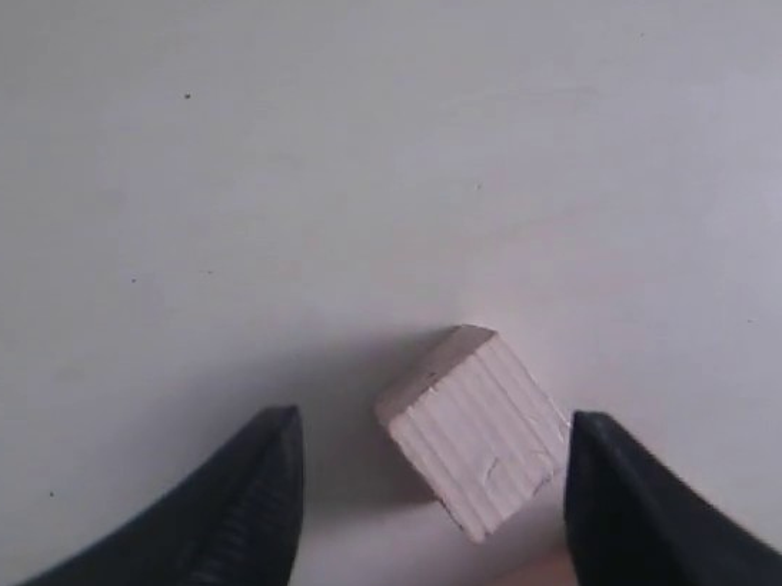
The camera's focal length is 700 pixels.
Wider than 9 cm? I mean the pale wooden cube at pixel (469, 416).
Nope.
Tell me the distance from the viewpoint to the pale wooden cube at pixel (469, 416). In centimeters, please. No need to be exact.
23 cm.
